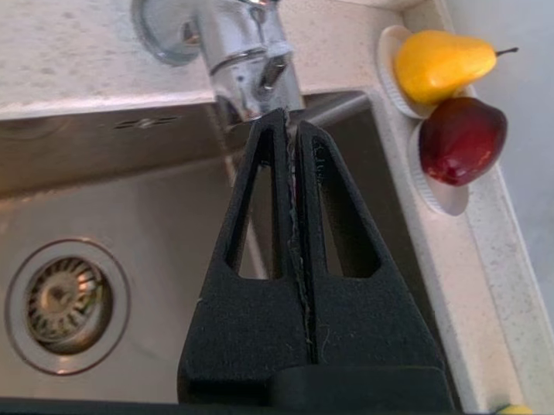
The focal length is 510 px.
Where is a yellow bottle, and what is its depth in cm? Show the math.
Position in the image: (444, 59)
Edge pixels: (433, 30), (468, 83)
Apparent size = sqrt((468 - 433)^2 + (83 - 30)^2) = 64 px
Physical size: about 6.2 cm
Distance from the camera = focal length * physical size / apparent size = 510 * 6.2 / 64 = 49.4 cm
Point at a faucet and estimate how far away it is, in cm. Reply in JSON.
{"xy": [207, 13], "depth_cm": 26.3}
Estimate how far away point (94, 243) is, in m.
0.461
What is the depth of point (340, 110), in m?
0.507
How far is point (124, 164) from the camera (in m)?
0.466
